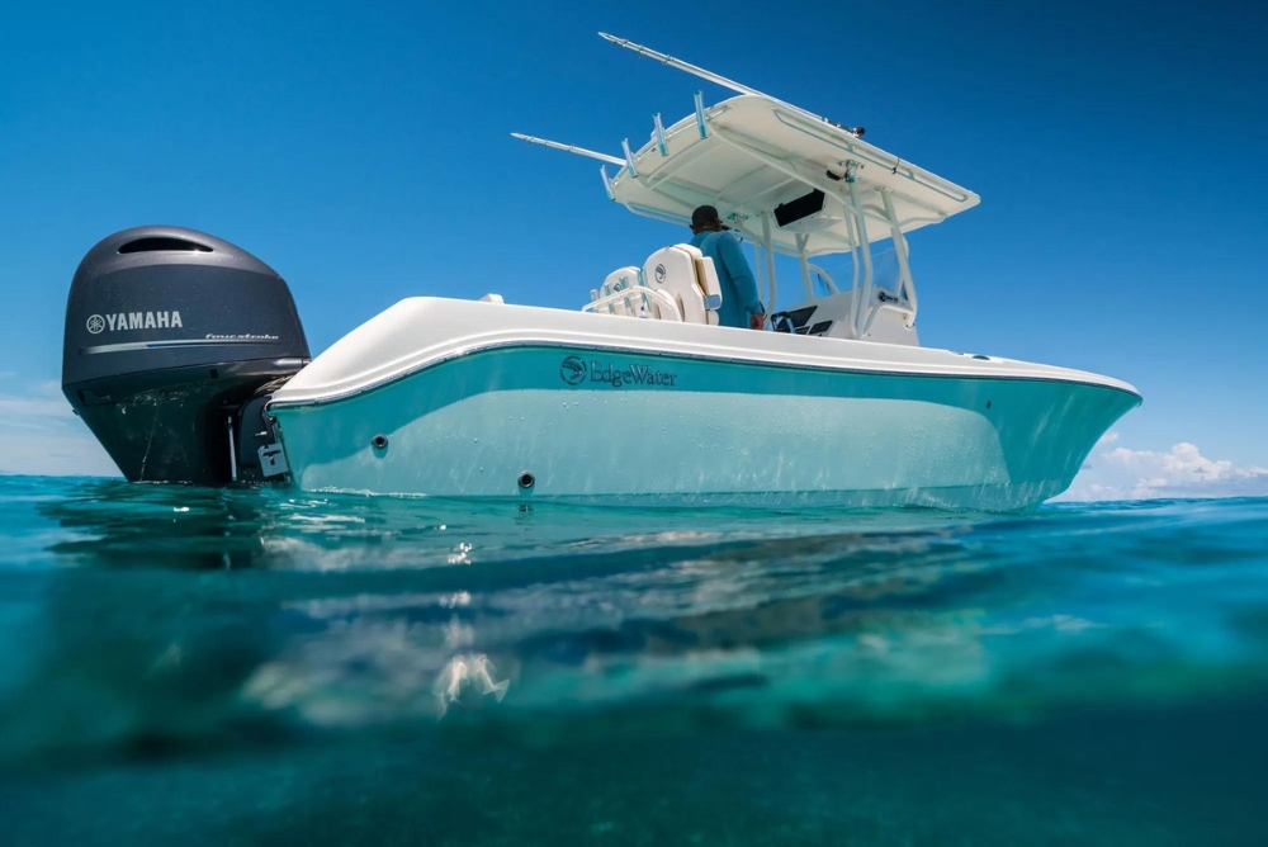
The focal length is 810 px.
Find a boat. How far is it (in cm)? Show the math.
Location: (610, 355)
Endpoints: (62, 378), (1127, 386)
Size in the image = √((1127 - 62)² + (386 - 378)²) = 1065 px
Actual size ≈ 536.0 cm
Distance from the camera = focal length × actual size / size in the image = 810 × 536.0 / 1065 = 407.7 cm
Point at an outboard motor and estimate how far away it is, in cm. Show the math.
Location: (179, 353)
Endpoints: (148, 228), (212, 484)
Size in the image = √((212 - 148)² + (484 - 228)²) = 264 px
Actual size ≈ 119.6 cm
Distance from the camera = focal length × actual size / size in the image = 810 × 119.6 / 264 = 367.0 cm
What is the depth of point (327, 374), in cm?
352.3
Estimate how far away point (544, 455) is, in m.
3.79
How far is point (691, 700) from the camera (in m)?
1.91
